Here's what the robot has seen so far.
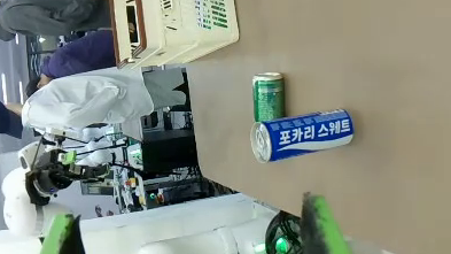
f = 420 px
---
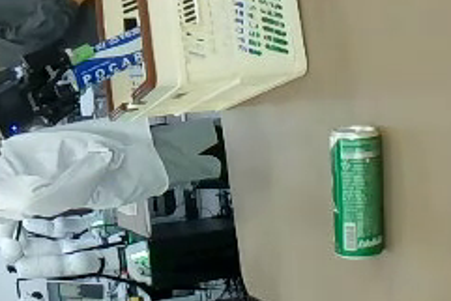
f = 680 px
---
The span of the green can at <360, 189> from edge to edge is 5.1 cm.
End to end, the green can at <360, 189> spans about 13.5 cm.
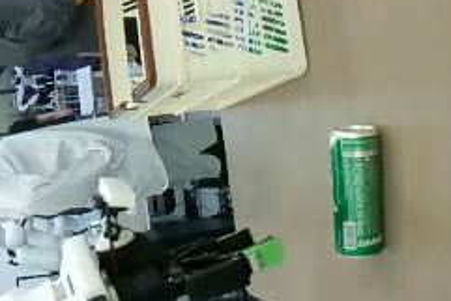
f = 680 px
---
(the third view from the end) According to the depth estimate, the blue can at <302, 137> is 50.2 cm from the camera.
